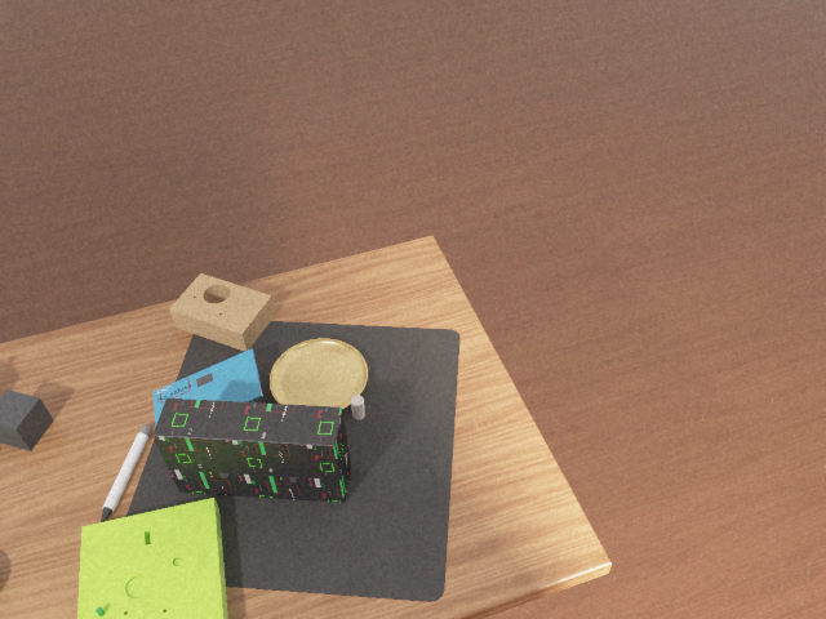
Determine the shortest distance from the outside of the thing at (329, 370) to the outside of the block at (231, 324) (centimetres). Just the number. 6
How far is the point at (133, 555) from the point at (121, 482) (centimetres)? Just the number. 12
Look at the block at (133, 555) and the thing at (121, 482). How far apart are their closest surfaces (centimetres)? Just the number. 1
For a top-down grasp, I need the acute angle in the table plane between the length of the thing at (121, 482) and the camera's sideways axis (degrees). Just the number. 81
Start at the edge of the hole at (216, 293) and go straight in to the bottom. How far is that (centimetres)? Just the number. 3
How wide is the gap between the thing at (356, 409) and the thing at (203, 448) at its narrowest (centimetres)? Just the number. 7
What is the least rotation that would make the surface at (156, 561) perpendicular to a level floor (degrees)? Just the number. 90
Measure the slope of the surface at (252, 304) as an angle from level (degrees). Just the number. 0
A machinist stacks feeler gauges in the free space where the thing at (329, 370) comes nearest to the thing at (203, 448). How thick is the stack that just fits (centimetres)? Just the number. 6
